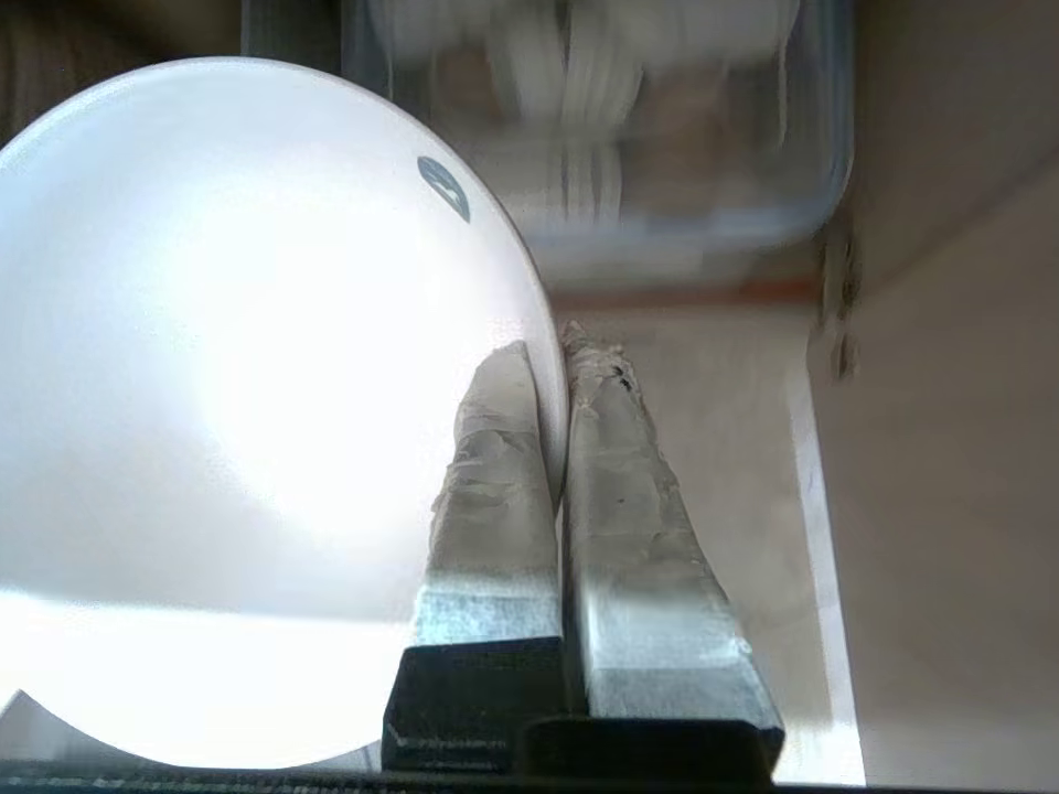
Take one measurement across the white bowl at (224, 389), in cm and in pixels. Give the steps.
Physical size ~ 12.0 cm
Edges: (16, 682), (415, 123)
Size in pixels = sqrt((415 - 16)**2 + (682 - 123)**2) = 687 px
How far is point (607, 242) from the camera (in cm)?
42.0
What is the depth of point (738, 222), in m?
0.398
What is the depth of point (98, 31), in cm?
45.2
